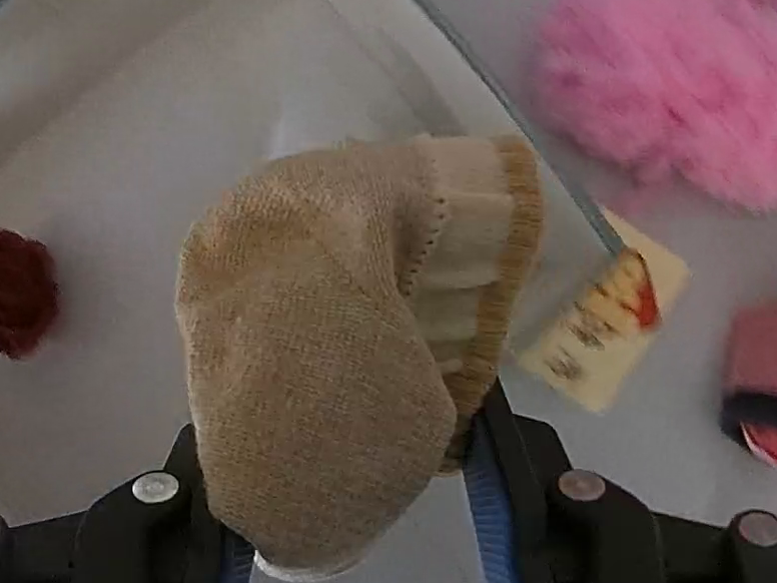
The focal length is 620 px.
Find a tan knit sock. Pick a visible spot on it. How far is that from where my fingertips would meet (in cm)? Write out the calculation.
Where the fingertips would meet: at (370, 388), depth ≈ 12.9 cm
Tan knit sock: at (321, 343), depth ≈ 7.9 cm
Ahead = object depth − fingertip depth = 7.9 − 12.9 = -5.0 cm
Right of the fingertips ≈ -0.7 cm
Down from the fingertips ≈ -2.0 cm
Total distance = √(ahead² + right² + down²) = √((-5.0)² + (-0.7)² + (-2.0)²) = 5.4 cm
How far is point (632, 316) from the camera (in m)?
0.23
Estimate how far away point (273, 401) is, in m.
0.08
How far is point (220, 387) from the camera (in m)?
0.08
